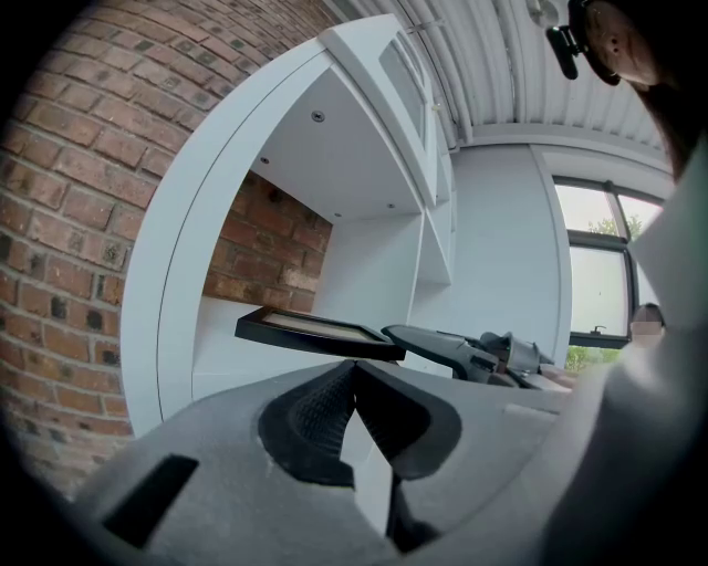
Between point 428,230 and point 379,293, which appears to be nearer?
point 379,293

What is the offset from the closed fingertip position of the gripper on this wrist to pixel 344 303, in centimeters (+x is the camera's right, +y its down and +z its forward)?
(-3.0, -0.8, 22.4)

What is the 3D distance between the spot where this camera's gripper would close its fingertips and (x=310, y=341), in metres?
0.053

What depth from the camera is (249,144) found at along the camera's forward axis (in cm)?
6.2

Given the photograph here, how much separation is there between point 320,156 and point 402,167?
113 mm

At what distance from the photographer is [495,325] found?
0.850 m

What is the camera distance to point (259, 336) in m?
0.126

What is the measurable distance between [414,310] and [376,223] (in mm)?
728

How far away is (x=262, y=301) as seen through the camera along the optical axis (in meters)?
0.366

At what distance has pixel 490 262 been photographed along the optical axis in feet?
3.068

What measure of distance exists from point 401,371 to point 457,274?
1171 mm

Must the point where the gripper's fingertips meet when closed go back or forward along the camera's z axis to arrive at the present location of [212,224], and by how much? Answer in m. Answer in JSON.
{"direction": "back", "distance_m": 0.052}

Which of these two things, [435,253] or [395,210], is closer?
[395,210]

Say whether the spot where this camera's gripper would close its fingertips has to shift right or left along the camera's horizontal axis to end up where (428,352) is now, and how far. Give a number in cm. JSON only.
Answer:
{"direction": "right", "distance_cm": 6.0}

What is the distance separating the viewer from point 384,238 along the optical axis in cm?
31.5

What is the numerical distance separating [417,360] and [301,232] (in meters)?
0.865

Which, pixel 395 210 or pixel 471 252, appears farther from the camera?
pixel 471 252

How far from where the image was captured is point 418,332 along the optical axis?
0.161 meters

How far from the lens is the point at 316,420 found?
0.066 m

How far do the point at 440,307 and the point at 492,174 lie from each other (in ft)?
4.106

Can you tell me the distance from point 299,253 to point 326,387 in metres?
0.406

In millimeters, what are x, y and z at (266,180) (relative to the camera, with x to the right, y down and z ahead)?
(-210, -236, 329)

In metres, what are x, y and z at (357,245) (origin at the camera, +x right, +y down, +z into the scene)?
(0.005, -0.074, 0.348)

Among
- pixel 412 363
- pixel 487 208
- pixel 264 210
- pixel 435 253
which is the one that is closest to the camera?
pixel 264 210

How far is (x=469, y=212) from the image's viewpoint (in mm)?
1074

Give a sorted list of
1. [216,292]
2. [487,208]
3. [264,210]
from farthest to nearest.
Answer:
[487,208], [264,210], [216,292]

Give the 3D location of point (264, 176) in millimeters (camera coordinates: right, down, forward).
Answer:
(-165, -191, 253)
